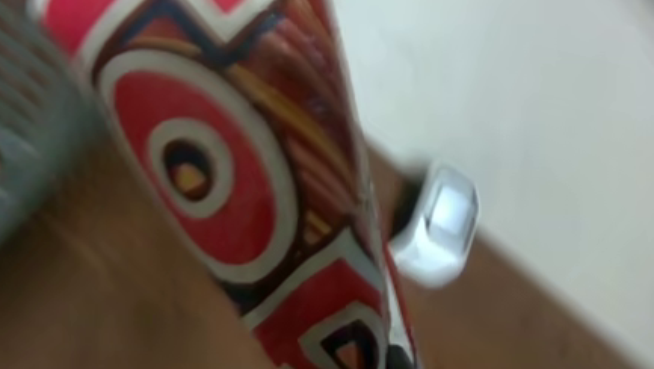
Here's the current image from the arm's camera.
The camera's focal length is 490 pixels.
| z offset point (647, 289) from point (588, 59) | 21.5cm |
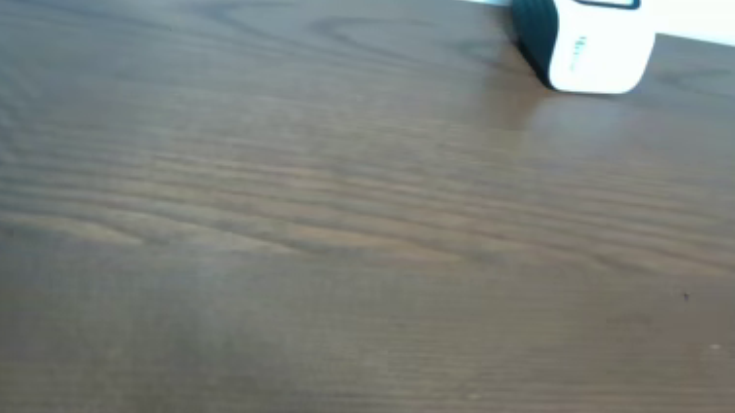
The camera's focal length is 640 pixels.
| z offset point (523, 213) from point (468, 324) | 7.3cm |
